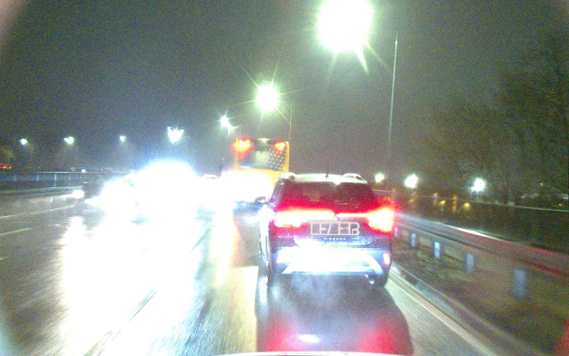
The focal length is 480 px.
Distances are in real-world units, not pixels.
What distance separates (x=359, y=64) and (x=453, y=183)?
17968mm

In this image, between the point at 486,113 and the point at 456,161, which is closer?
the point at 486,113

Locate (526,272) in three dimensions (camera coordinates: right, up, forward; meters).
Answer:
(2.78, -1.08, 5.61)

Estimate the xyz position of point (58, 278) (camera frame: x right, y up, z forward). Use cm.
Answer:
(-331, -142, 688)

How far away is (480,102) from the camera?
65.4ft

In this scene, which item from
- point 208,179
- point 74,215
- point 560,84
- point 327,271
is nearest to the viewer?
point 327,271

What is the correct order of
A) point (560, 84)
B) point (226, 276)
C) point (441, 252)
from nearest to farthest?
point (226, 276) → point (441, 252) → point (560, 84)

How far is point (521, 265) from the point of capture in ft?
17.1

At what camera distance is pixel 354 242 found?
576 cm

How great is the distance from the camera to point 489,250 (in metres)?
6.00

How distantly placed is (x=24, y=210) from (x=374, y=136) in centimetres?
1512

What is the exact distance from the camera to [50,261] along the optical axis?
8.17 m

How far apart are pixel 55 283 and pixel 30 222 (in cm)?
840

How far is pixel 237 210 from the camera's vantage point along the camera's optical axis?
2090cm

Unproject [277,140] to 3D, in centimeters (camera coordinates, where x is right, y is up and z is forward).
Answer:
(-50, 146, 2111)

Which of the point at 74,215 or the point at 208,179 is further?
the point at 208,179

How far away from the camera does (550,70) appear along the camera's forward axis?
64.0 ft

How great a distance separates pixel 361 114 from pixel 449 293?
2.38 metres

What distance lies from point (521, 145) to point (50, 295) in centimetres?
1799

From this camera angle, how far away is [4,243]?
985 cm

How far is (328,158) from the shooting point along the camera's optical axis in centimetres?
586

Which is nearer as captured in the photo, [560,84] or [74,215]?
[74,215]

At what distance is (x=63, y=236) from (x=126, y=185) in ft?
22.8
